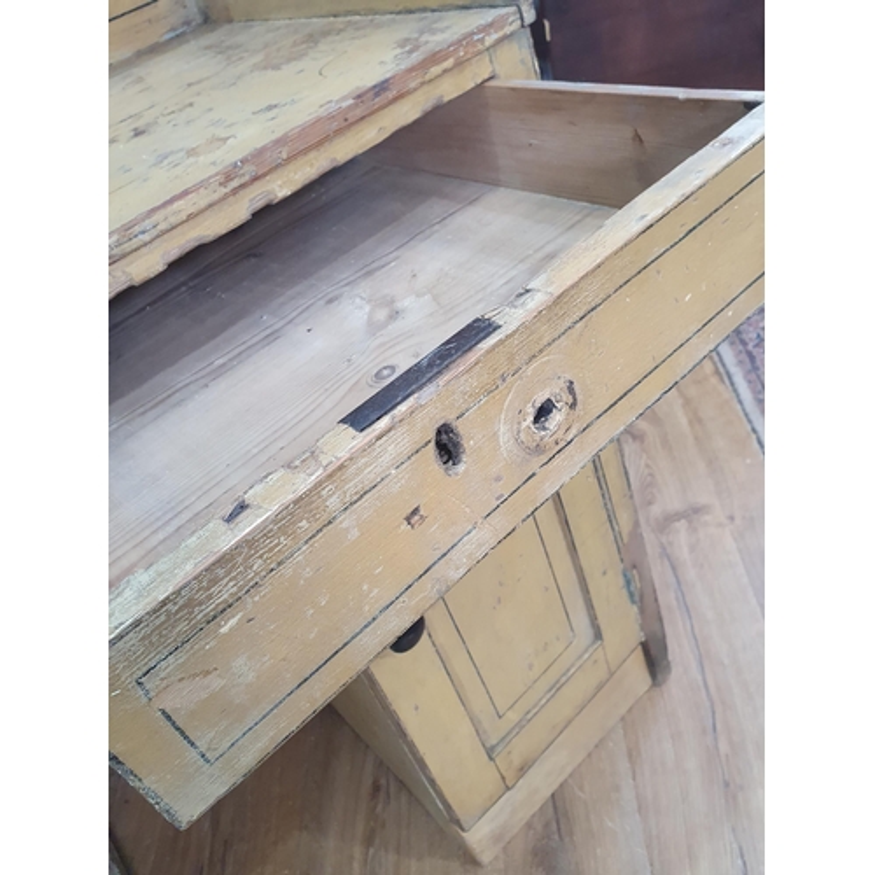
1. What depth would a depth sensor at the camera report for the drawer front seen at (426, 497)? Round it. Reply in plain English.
The drawer front seen at (426, 497) sits 64 cm from the camera.
